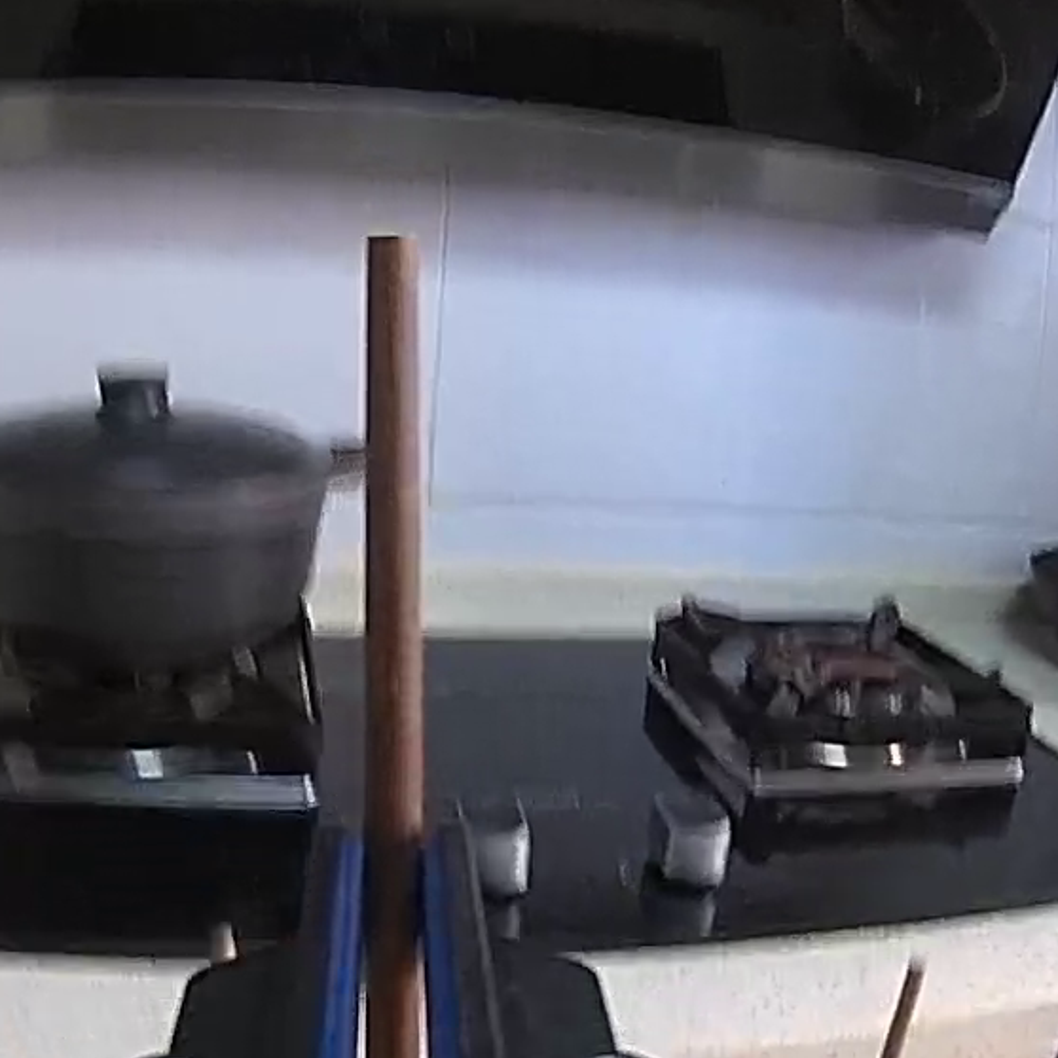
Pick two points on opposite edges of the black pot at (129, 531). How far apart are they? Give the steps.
True size: about 17.3 cm
Opposite edges: (47, 650), (152, 369)
Size in the image = sqrt((152 - 47)^2 + (650 - 369)^2) = 300 px
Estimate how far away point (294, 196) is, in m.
0.916
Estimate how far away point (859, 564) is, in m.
1.062
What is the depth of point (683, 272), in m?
0.969
